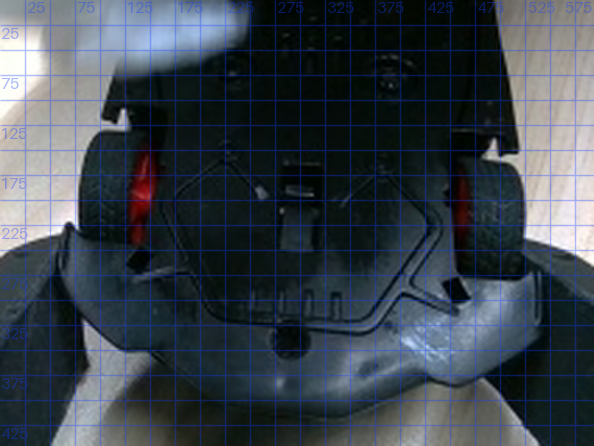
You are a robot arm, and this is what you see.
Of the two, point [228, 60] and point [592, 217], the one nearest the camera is point [228, 60].
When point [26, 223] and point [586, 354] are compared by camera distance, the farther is point [26, 223].
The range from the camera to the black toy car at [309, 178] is 8.2 centimeters.
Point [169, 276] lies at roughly 7.7 centimeters from the camera.
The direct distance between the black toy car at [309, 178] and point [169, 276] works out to 2.3 centimeters.
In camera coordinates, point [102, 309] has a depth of 7.7 centimeters.
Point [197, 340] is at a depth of 7.4 centimeters.
